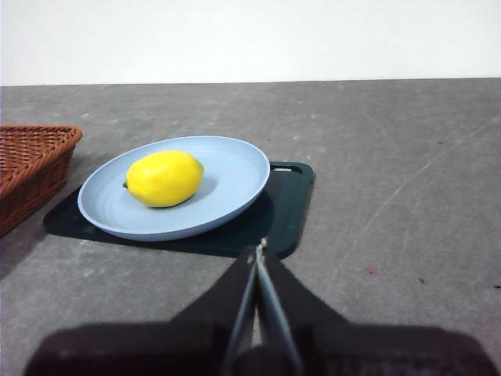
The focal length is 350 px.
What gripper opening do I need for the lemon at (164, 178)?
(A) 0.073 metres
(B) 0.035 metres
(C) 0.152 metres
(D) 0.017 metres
(A) 0.073 metres
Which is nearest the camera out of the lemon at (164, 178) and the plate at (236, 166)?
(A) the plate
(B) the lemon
(B) the lemon
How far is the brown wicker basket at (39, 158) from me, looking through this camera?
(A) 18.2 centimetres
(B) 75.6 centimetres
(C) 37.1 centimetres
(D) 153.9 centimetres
(C) 37.1 centimetres
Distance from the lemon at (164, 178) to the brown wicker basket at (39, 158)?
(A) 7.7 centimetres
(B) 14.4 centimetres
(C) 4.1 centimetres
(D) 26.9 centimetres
(B) 14.4 centimetres
